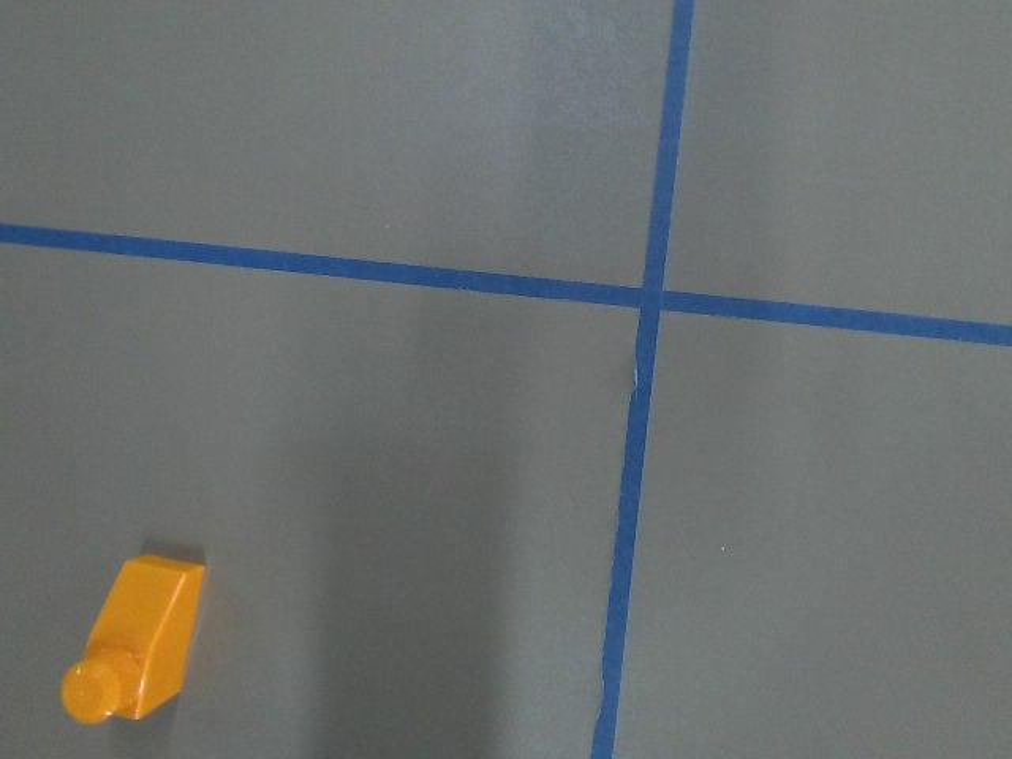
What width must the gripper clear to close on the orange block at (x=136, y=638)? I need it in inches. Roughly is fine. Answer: 2
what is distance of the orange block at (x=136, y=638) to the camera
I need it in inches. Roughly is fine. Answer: 13
